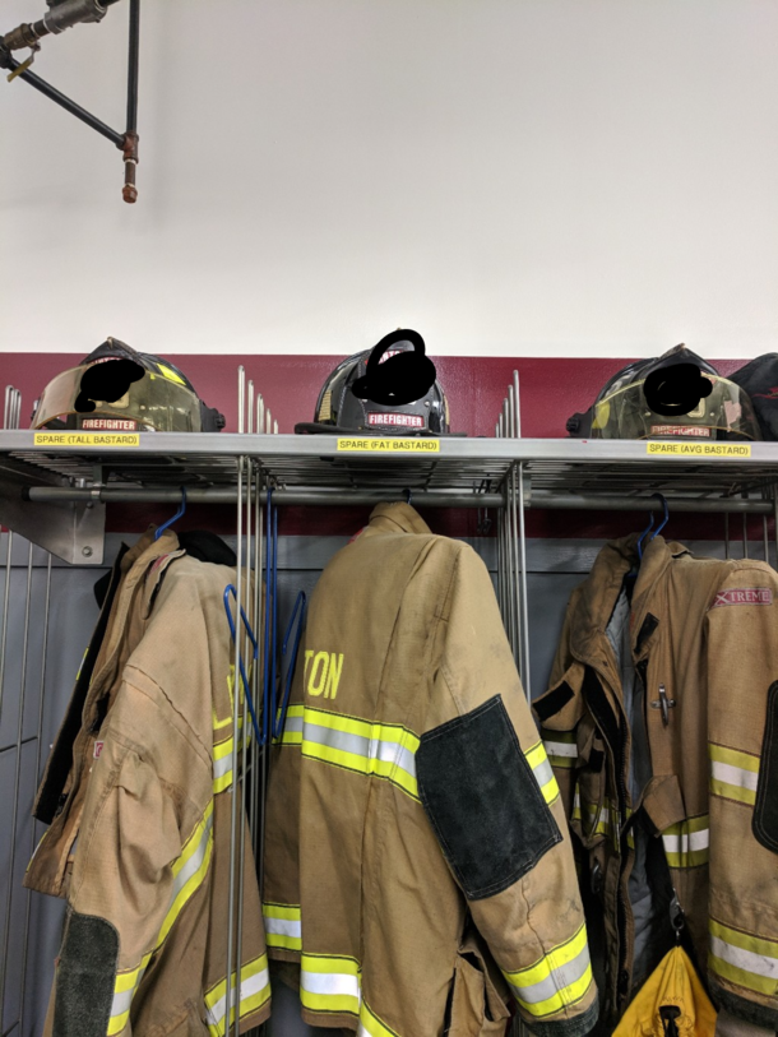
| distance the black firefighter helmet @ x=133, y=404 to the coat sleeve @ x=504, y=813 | 29.7 in |
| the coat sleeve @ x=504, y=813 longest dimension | 22.6 in |
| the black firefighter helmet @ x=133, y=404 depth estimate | 43.1 in |
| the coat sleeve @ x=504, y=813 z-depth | 33.7 in |
